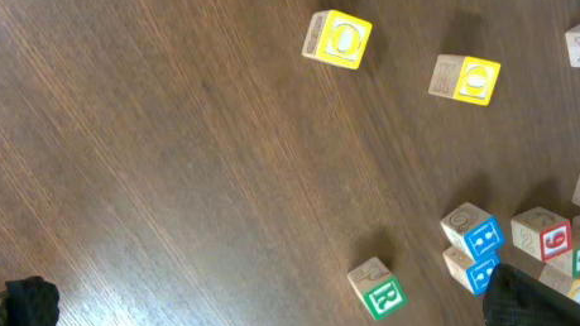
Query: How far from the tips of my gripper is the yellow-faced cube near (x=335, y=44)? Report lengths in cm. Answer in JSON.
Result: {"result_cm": 19.9}
